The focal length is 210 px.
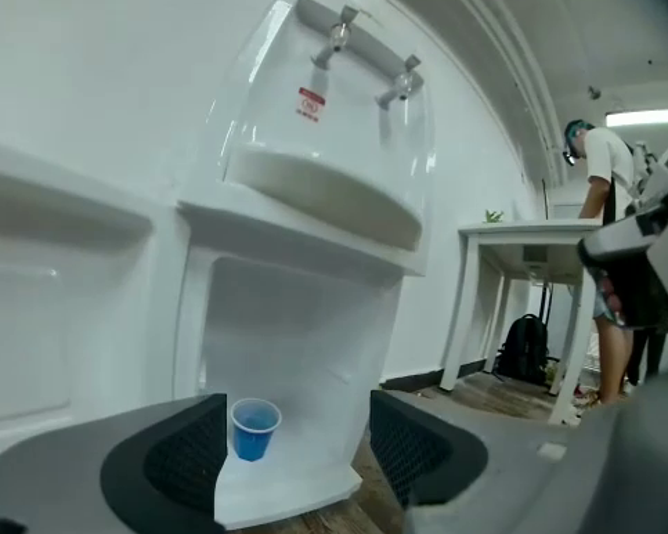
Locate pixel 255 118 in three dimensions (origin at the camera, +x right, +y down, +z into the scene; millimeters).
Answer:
(-69, -142, 167)

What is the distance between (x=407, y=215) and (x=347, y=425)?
31.1 centimetres

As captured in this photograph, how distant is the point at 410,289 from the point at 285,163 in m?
0.676

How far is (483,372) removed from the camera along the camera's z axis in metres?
1.202

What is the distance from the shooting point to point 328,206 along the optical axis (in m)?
0.177

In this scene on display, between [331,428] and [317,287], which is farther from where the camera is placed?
[317,287]

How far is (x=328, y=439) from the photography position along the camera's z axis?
295 millimetres

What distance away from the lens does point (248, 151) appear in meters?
0.142

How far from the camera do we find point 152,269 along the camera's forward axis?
120 mm

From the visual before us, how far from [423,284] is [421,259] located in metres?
0.556

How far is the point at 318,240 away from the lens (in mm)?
188

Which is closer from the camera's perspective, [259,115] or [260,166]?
[260,166]

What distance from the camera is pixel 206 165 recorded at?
0.437ft

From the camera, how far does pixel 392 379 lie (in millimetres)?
690

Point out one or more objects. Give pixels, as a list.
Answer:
- white table [527,231]
- backpack [527,346]
- cup [252,429]

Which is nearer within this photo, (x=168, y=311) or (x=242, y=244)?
(x=168, y=311)

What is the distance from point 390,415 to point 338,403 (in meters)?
0.293

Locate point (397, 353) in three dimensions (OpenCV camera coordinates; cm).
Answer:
(23.6, 30.7, 71.1)
